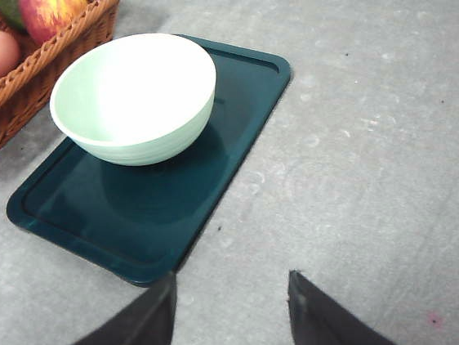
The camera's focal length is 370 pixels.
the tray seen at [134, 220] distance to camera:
0.295 m
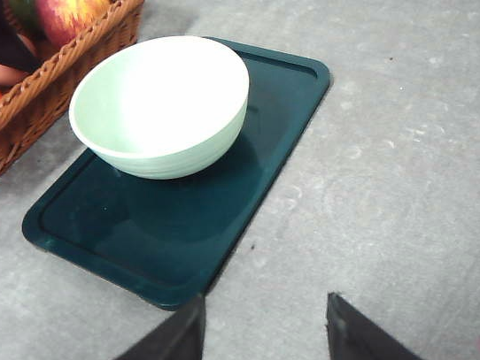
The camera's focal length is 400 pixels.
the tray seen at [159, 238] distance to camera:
0.295 m
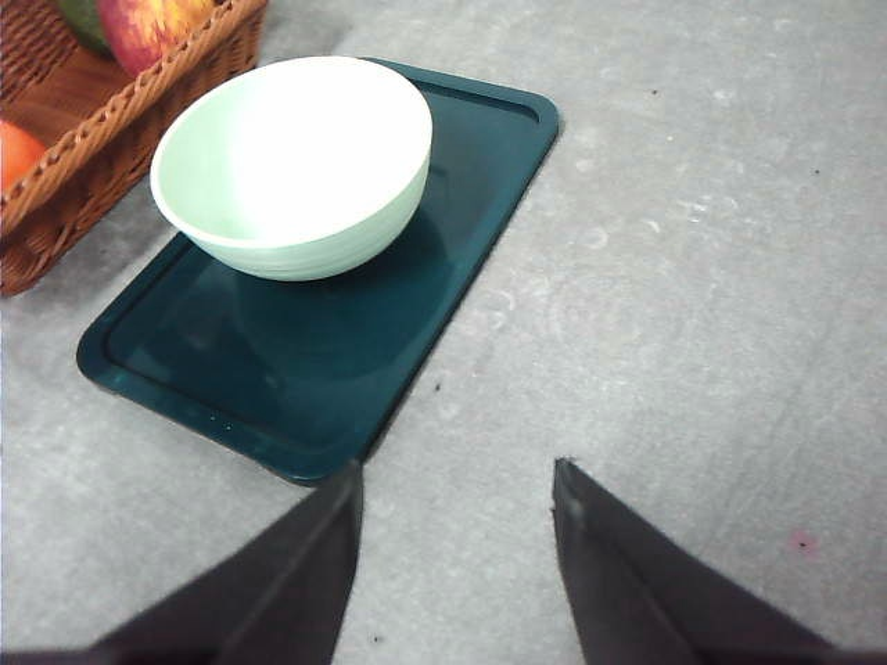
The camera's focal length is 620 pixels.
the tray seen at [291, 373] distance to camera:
0.295 m
